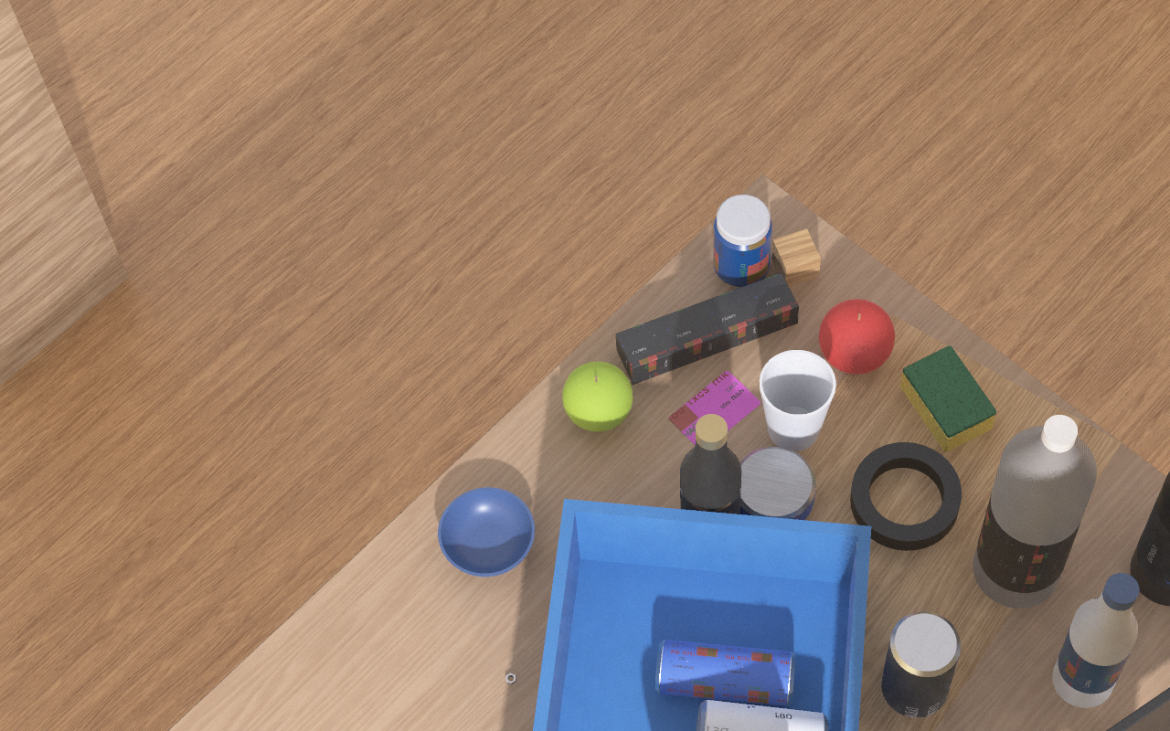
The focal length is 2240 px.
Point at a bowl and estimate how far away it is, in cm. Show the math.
Location: (486, 532)
Endpoints: (438, 532), (534, 532)
Apparent size = 534 − 438 = 96 px
Physical size ≈ 9.8 cm
Distance = focal length × physical size ÷ apparent size = 2240 × 9.8 ÷ 96 = 228.7 cm
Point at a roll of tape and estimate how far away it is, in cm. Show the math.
Location: (919, 462)
Endpoints: (852, 483), (958, 509)
Apparent size = √((958 − 852)² + (509 − 483)²) = 109 px
Physical size ≈ 11.1 cm
Distance = focal length × physical size ÷ apparent size = 2240 × 11.1 ÷ 109 = 228.1 cm
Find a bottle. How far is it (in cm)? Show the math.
Location: (1098, 644)
Endpoints: (1070, 627), (1130, 652)
Apparent size = √((1130 − 1070)² + (652 − 627)²) = 65 px
Physical size ≈ 5.8 cm
Distance = focal length × physical size ÷ apparent size = 2240 × 5.8 ÷ 65 = 199.9 cm
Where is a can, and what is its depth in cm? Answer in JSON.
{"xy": [777, 484], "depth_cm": 228.8}
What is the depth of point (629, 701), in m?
2.218
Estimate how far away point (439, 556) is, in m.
2.305
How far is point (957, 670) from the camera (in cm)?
222.2
